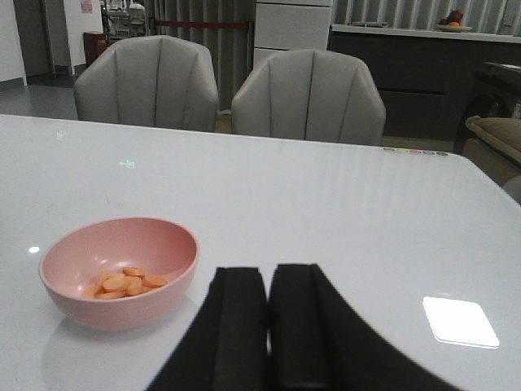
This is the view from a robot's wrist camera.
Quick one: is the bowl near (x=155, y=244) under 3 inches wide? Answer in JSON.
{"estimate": false}
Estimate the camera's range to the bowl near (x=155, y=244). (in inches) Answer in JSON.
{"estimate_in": 16.6}
